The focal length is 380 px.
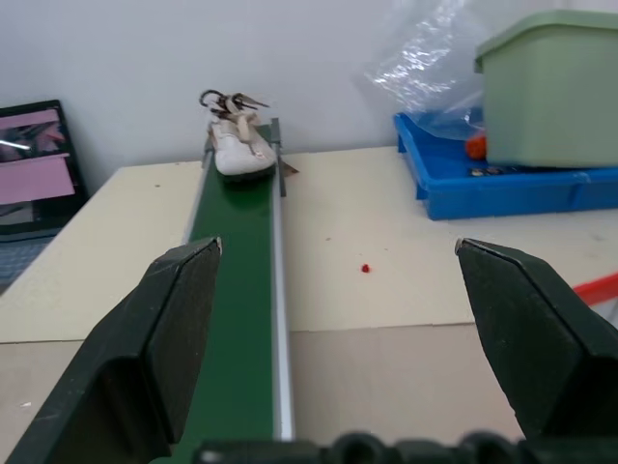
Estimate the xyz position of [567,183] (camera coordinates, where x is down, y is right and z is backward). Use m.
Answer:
(-0.053, 0.283, -0.407)

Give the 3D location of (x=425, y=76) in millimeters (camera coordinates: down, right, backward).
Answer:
(-225, 170, -544)

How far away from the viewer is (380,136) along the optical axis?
0.624 metres

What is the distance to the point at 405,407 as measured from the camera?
0.275 metres

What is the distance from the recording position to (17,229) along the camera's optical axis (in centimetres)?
64.9

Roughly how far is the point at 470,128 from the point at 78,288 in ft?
1.742

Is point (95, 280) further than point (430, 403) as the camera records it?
Yes

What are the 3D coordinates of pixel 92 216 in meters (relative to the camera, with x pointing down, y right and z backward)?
(-0.023, -0.309, -0.537)

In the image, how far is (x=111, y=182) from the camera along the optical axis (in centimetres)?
62.2

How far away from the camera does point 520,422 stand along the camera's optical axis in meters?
0.075

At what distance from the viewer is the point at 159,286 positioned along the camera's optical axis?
72 mm

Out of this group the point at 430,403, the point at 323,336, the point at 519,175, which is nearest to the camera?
the point at 430,403

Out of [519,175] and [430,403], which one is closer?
[430,403]

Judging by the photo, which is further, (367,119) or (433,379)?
(367,119)

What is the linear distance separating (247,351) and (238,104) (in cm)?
31.6

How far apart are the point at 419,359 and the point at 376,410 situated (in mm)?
58

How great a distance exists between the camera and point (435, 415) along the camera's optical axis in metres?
0.267

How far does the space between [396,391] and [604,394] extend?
245 millimetres

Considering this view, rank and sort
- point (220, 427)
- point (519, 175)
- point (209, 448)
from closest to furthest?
point (209, 448) → point (220, 427) → point (519, 175)

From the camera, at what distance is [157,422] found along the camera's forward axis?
67 millimetres

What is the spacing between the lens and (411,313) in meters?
0.346

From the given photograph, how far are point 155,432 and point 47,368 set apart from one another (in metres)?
0.338

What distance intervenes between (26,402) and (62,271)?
177 millimetres
